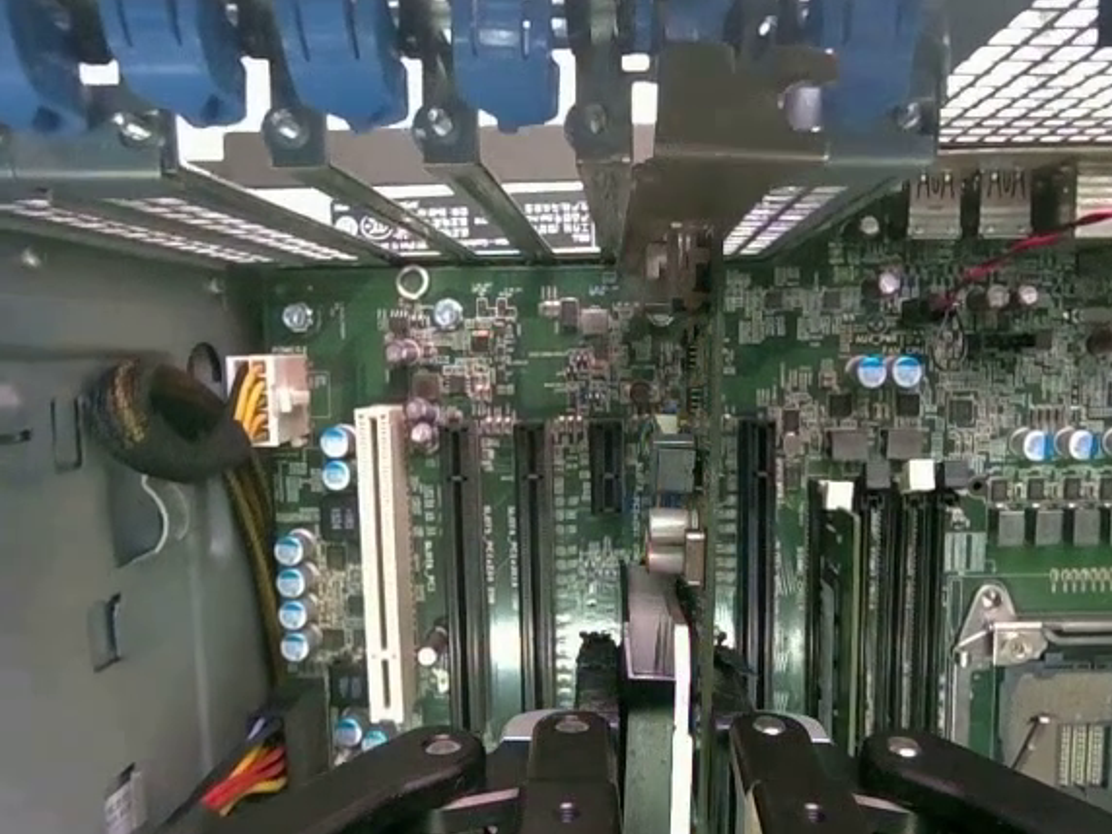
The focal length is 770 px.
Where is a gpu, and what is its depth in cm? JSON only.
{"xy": [660, 656], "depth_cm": 13.2}
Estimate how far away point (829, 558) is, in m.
0.210
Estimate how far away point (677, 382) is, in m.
0.212
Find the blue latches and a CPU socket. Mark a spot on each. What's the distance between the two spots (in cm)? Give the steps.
Blue latches: at (333, 53), depth ≈ 8.6 cm
CPU socket: at (1089, 675), depth ≈ 21.6 cm
Difference in the image plane ≈ 20.1 cm
Depth difference = 21.6 - 8.6 = 13.0 cm
Total distance = √(difference in the image plane² + depth difference²) = √(20.1² + 13.0²) = 23.9 cm
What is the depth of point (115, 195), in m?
0.111
